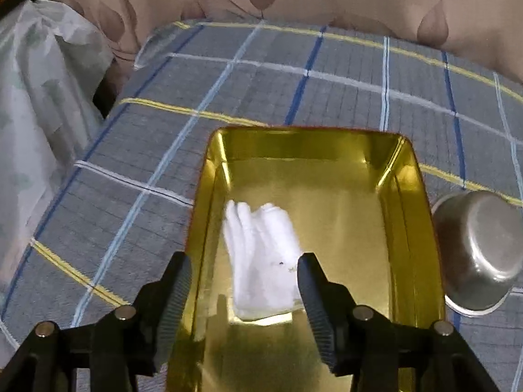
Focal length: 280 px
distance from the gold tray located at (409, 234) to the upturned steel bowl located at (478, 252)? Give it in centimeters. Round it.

7 centimeters.

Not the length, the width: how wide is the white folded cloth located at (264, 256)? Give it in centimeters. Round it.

5 centimeters.

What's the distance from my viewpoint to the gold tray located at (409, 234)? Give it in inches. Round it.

8 inches.

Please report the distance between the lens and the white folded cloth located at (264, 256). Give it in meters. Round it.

0.19 meters.

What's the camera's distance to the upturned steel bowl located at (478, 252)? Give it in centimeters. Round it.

16 centimeters.

